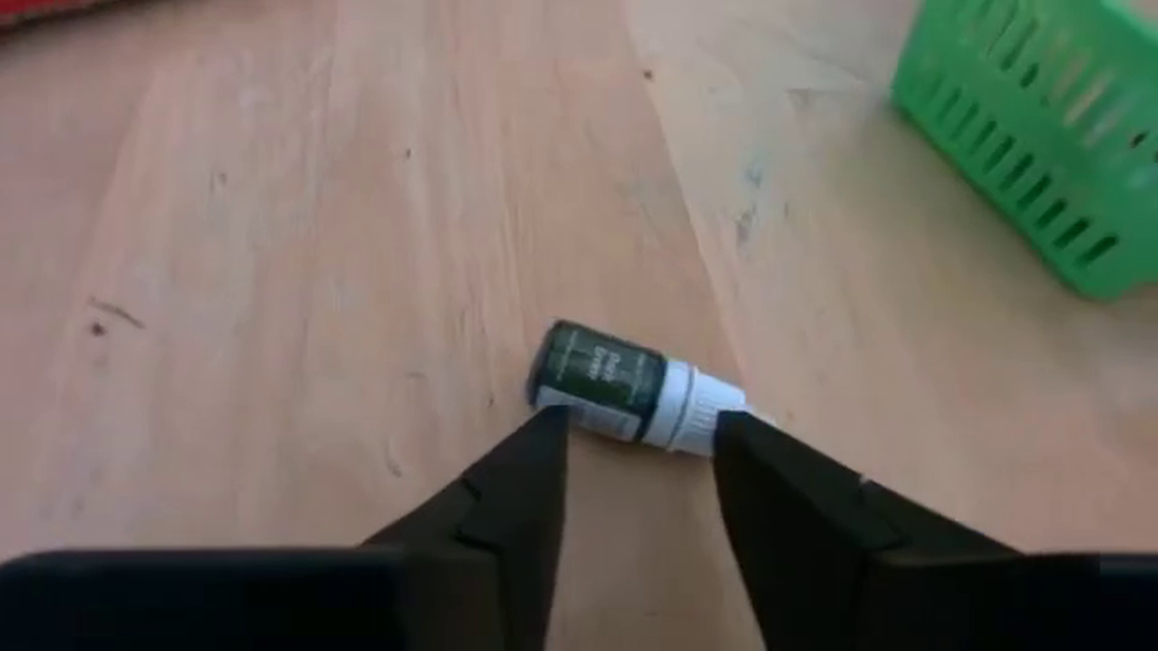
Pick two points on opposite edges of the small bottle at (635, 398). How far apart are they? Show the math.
True size: about 1.9 cm
Edges: (621, 441), (652, 350)
Size in pixels = sqrt((652 - 621)^2 + (441 - 350)^2) = 96 px
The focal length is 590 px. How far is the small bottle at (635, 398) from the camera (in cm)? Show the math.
Distance = focal length * true size / size in pixels = 590 * 1.9 / 96 = 11.7 cm
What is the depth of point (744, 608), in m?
0.107
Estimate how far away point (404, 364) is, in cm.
12.3
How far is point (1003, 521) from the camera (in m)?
0.122
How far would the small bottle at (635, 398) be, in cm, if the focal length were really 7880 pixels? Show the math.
Distance = focal length * true size / size in pixels = 7880 * 1.9 / 96 = 156.0 cm
